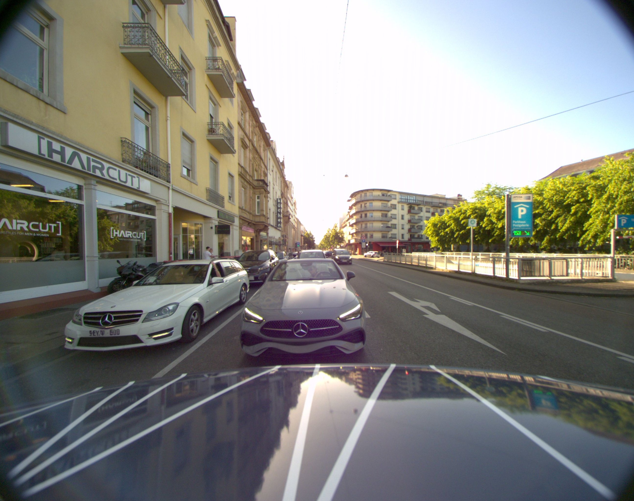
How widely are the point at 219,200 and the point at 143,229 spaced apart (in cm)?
657

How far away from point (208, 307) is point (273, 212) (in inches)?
1208

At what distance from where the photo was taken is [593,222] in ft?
49.6

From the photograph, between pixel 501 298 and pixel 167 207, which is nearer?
pixel 501 298

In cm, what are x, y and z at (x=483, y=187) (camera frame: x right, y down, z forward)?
(3107, -1219, 4182)

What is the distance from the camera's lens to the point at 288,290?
410 centimetres

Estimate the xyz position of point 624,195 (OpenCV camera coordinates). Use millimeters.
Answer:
(18307, -3423, 13299)

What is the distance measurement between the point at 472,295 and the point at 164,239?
12765 millimetres

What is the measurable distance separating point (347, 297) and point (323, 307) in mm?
718

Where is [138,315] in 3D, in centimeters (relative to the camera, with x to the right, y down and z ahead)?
(-276, 97, 342)

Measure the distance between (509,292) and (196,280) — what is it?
11.4 meters

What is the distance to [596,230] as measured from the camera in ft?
49.4

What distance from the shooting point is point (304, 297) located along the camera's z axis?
3.59 m

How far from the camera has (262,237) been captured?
25863mm

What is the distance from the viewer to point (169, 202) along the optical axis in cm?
1002

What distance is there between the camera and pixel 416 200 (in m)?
66.8

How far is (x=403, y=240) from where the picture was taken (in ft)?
208

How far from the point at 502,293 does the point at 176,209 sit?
1479cm

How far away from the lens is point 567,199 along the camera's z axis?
1810 cm

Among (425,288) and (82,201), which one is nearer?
(82,201)

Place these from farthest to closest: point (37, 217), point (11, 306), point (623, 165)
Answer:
point (623, 165) > point (37, 217) > point (11, 306)

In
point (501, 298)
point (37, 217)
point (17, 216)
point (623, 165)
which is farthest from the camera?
point (623, 165)
